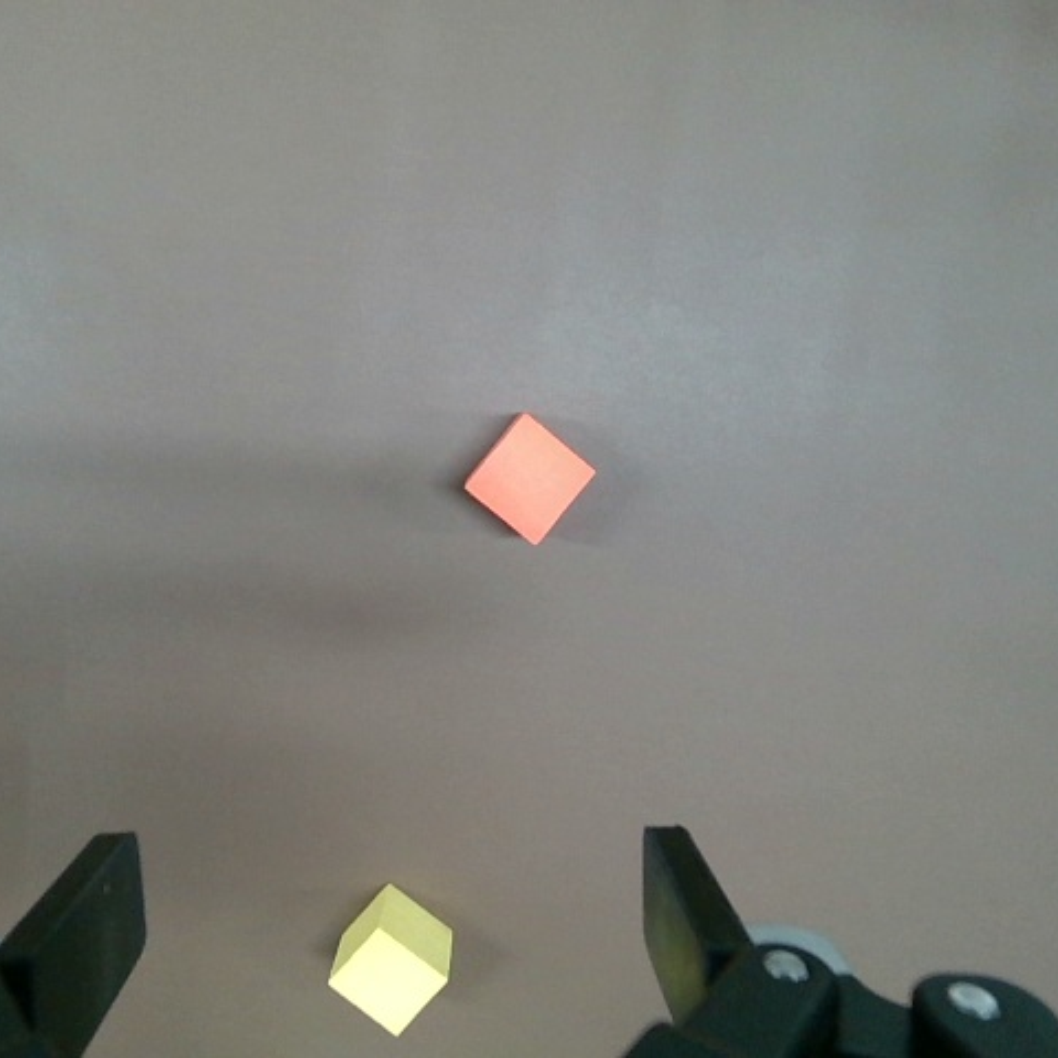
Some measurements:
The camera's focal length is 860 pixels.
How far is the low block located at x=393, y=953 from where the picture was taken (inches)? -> 23.7 in
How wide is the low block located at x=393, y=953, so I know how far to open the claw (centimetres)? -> 8.0 cm
